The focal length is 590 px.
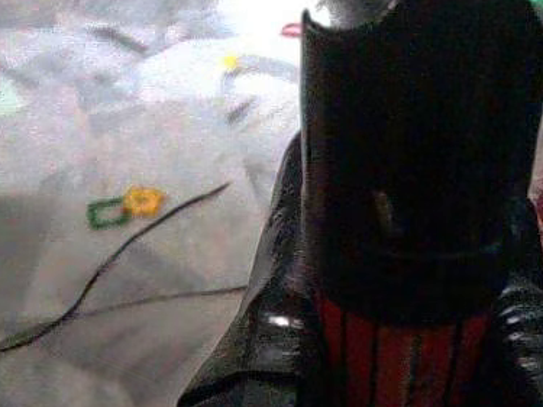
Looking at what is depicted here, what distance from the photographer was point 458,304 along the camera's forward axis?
5.9 centimetres

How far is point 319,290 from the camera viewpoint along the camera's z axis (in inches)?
2.58

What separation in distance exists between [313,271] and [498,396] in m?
0.025

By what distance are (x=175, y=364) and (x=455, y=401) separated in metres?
0.909

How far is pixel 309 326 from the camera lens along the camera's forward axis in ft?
0.222

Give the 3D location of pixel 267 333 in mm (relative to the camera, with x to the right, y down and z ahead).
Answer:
(0, 15, 66)

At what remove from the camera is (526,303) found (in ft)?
0.215

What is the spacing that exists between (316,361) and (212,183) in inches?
46.25

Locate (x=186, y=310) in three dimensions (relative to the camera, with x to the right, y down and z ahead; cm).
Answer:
(-14.0, 18.1, 100.2)

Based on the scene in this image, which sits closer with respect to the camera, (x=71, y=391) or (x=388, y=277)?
(x=388, y=277)

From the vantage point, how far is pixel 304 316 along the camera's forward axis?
0.068m

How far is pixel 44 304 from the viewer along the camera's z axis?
100.8cm

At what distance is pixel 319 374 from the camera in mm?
65

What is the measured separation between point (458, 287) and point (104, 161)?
4.167 feet

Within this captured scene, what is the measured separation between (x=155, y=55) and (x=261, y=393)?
160.7 cm

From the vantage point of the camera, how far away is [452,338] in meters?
0.061

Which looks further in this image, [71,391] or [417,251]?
[71,391]

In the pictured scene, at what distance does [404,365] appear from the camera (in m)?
0.064

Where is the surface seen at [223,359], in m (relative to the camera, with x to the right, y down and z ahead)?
(-0.005, 0.017, 0.064)

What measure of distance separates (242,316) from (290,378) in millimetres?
11
